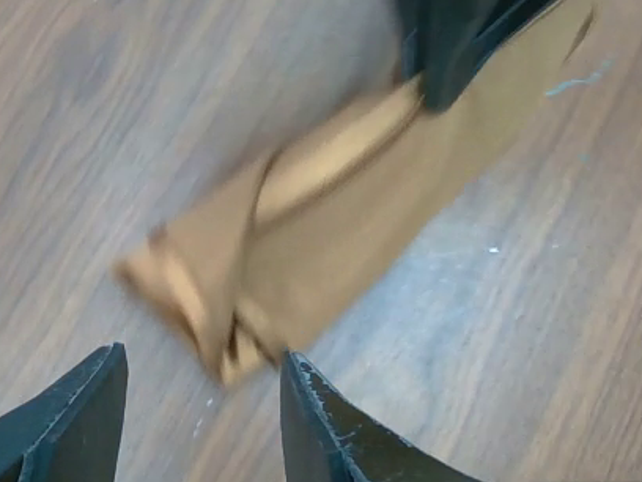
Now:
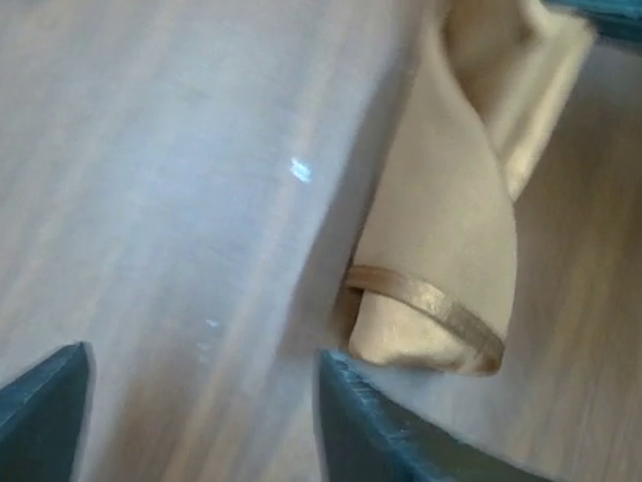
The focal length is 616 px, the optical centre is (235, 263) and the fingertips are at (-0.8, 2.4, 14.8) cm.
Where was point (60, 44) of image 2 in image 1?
[102, 133]
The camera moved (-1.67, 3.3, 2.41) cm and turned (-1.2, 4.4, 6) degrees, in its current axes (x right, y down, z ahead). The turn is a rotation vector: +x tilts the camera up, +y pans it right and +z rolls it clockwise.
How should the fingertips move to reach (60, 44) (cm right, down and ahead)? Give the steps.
Same point in image 1: (102, 133)
Lens distortion: small
Corrected for the turn = (102, 133) rotated by (1.2, -4.4, -6) degrees = (37, 134)
Shift in y = 134 - 44 = 90 px
Pixels from centre = 134 - 263 = -129 px
Depth = (focal length · move down - pixels from centre · move ahead) / shift = (616 · 3.3 - (-129) · 2.41) / 90 = (2032.8 - (-310.89)) / 90 = 2343.69 / 90 = 26.0 cm
Right of the camera = (x - centre x) · depth / focal length = (60 - 235) · 26.0 / 616 = -7.4 cm
Down from the camera = (y - centre y) · depth / focal length = (44 - 263) · 26.0 / 616 = -9.2 cm
From the fingertips = (right, down, depth) - fingertips = (-7.4, -9.2, 26.0) - (-0.8, 2.4, 14.8) = (-6.6, -11.6, 11.2) cm
Between the fingers? no
